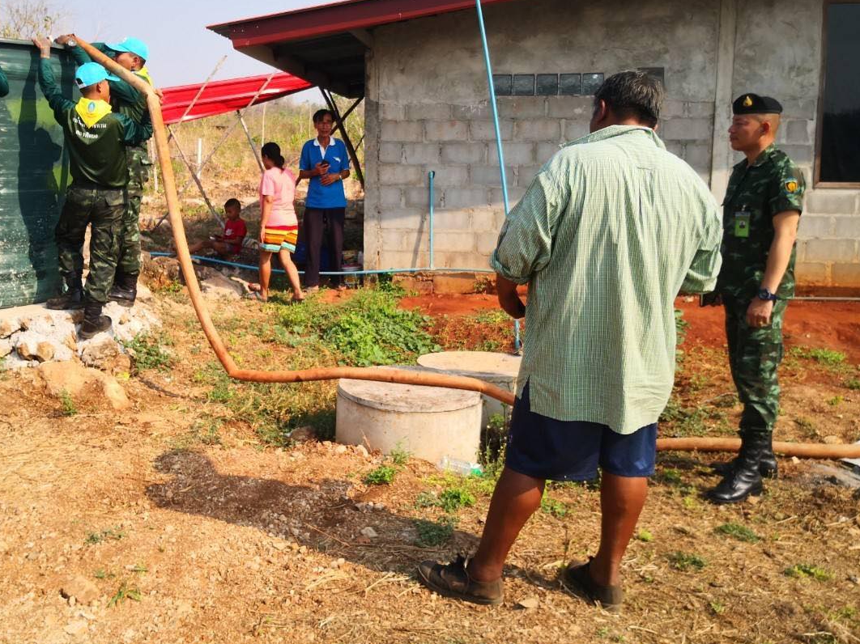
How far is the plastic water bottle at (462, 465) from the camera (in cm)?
458.6
